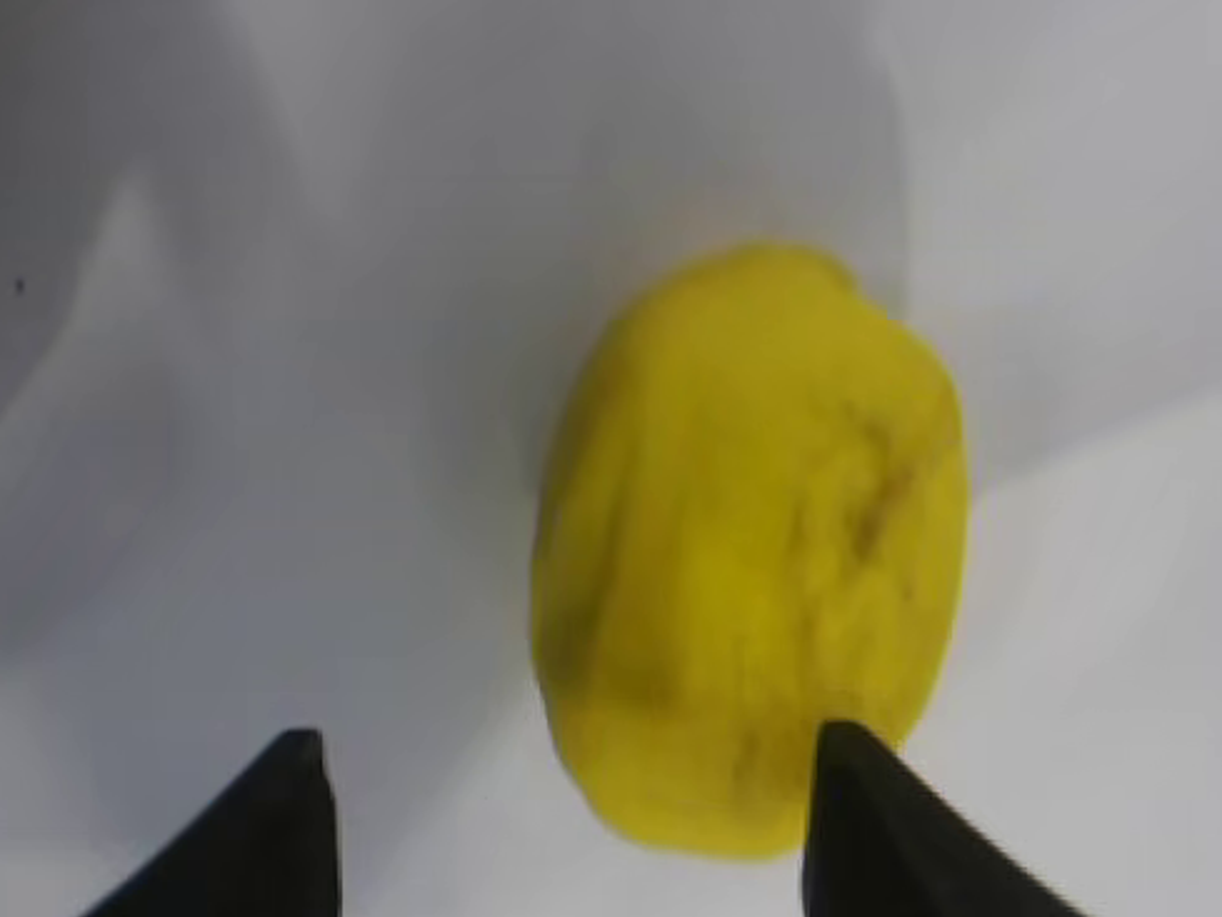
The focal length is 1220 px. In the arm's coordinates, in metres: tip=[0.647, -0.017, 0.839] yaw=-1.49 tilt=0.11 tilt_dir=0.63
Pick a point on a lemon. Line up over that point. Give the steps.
Lemon: at (748, 583)
Where the gripper would land: (564, 757)
Error right in the picture ≈ 0.018 m
Error up in the picture ≈ 0.022 m
Picture right, in the arm's axes = (cos(yaw), sin(yaw)) = (cos(-1.49), sin(-1.49)) = (0.081, -0.997)
Picture up, in the arm's axes = (-sin(yaw), cos(yaw)) = (0.997, 0.081)
Move = error right × picture right + error up × picture up = 0.018 × (0.081, -0.997) + 0.022 × (0.997, 0.081) = (0.023, -0.016) m
Target = tip + move = (0.647, -0.017) + (0.023, -0.016) = (0.670, -0.033) m
Length of the move = √(0.023² + (-0.016)²) = 0.028 m
Lined up already (within 0.02 m)? 0.028 ≥ 0.02, so no
